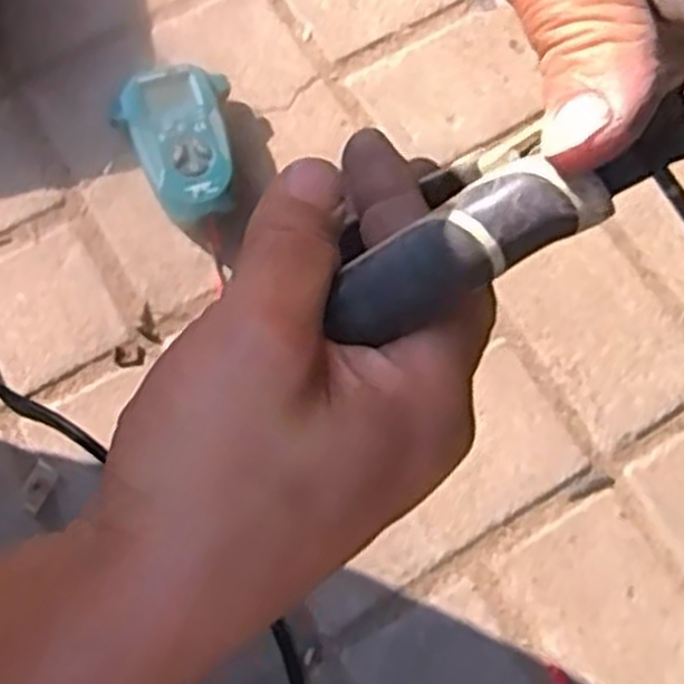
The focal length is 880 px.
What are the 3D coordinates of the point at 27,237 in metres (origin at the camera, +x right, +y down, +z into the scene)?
(-0.201, -0.065, 0.537)

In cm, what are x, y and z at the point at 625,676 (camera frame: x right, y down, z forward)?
(14.7, 17.7, 55.6)

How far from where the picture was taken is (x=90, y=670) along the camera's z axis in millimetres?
191

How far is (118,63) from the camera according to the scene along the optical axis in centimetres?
57.1

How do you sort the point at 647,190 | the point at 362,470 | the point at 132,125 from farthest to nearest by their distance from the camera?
the point at 647,190, the point at 132,125, the point at 362,470

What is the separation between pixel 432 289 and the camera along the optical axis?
0.203m

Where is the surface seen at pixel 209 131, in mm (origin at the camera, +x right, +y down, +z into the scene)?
(-84, -134, 543)

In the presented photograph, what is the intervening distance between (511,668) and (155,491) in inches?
15.76

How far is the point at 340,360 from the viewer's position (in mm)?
203

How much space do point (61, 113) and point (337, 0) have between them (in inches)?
8.38

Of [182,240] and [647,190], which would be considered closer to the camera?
[182,240]

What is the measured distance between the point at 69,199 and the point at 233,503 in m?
0.414

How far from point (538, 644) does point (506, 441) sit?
109 mm

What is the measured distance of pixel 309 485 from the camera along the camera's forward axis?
0.625 ft

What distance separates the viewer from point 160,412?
0.621 ft

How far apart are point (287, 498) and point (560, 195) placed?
8.4cm

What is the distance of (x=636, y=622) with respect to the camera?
0.563 meters

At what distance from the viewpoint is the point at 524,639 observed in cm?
54.9

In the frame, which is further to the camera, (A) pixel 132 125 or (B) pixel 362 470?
(A) pixel 132 125

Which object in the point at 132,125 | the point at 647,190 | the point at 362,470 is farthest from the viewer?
the point at 647,190

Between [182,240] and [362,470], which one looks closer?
[362,470]

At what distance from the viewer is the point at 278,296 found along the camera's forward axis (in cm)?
19.4

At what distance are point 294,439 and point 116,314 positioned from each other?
374 millimetres
